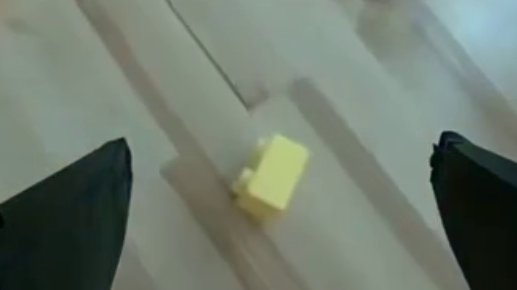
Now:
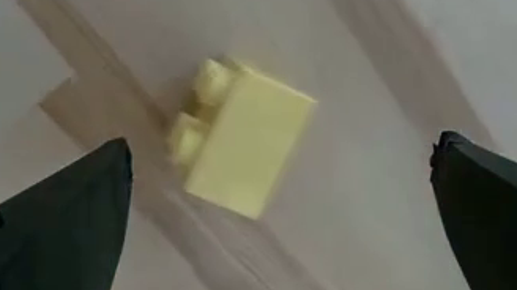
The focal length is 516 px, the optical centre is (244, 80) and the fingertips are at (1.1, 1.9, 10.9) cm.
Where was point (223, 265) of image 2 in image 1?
[261, 285]
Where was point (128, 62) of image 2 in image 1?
[210, 154]
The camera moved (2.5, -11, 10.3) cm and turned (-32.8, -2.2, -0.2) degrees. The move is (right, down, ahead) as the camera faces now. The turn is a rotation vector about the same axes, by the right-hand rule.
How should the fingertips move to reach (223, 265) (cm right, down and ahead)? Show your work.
Match in image 1: (261, 285)
Lens distortion: small
Without the rotation = (261, 285) rotated by (32.8, 2.2, 0.2) degrees = (280, -21)
Parallax in y = -21 - 265 = -286 px
Pixels from centre = -21 - 80 = -101 px
Depth = (focal length · move down - pixels from centre · move ahead) / parallax = (516 · (-11) - (-101) · 10.3) / (-286) = (-5676 - (-1040.3)) / (-286) = -4635.7 / (-286) = 16.2 cm
Right of the camera = (x - centre x) · depth / focal length = (223 - 244) · 16.2 / 516 = -0.7 cm
Down from the camera = (y - centre y) · depth / focal length = (265 - 80) · 16.2 / 516 = 5.8 cm
Offset = (right, down, depth) - fingertips = (-0.7, 5.8, 16.2) - (1.1, 1.9, 10.9) = (-1.8, 3.9, 5.3) cm
Between the fingers? no
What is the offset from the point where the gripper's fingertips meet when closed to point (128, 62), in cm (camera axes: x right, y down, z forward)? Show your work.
Match in image 1: (210, 154)
Lens distortion: small
Without the rotation = (210, 154) rotated by (32.8, 2.2, 0.2) degrees = (229, -157)
Parallax in y = -157 - 62 = -219 px
Pixels from centre = -157 - 80 = -237 px
Depth = (focal length · move down - pixels from centre · move ahead) / parallax = (516 · (-11) - (-237) · 10.3) / (-219) = (-5676 - (-2441.1)) / (-219) = -3234.9 / (-219) = 14.8 cm
Right of the camera = (x - centre x) · depth / focal length = (128 - 244) · 14.8 / 516 = -3.3 cm
Down from the camera = (y - centre y) · depth / focal length = (62 - 80) · 14.8 / 516 = -0.5 cm
Offset = (right, down, depth) - fingertips = (-3.3, -0.5, 14.8) - (1.1, 1.9, 10.9) = (-4.4, -2.4, 3.9) cm
Between the fingers? no
